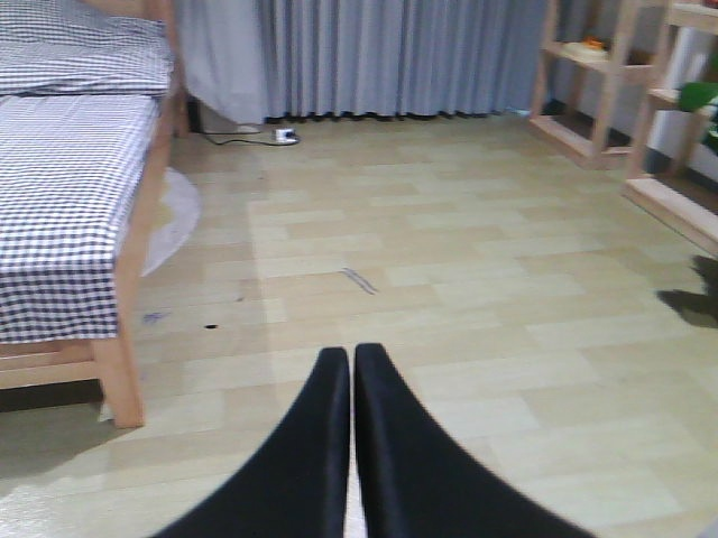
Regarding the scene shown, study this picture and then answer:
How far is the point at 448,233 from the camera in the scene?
214.2 centimetres

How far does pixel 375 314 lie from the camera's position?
66.05 inches

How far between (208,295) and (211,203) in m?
0.673

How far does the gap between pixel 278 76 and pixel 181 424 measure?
2.281m

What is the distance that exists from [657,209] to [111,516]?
7.316 feet

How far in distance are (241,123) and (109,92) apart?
46.05 inches

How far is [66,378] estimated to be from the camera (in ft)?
3.856

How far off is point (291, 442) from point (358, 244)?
77.47 inches

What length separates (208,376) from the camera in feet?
4.650

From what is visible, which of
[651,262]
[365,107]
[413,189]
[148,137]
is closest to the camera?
[148,137]

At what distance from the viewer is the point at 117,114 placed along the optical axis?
1717 mm

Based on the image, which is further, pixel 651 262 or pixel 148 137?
pixel 651 262

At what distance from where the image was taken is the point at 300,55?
3103 mm

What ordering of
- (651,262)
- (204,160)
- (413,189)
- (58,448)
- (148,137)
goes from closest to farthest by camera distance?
(58,448) < (148,137) < (651,262) < (413,189) < (204,160)

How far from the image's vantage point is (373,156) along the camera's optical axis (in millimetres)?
2855

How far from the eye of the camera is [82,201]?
1171 millimetres

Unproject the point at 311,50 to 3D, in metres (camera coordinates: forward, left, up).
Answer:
(3.117, 0.197, 1.093)

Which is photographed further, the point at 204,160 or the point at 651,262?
the point at 204,160

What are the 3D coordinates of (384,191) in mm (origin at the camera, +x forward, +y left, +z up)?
(2469, -167, 246)

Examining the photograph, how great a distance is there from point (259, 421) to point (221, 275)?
662 mm

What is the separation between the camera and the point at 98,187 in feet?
4.061

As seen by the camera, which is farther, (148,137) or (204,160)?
(204,160)

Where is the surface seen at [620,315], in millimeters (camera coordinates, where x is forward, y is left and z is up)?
(1724, -841, -212)
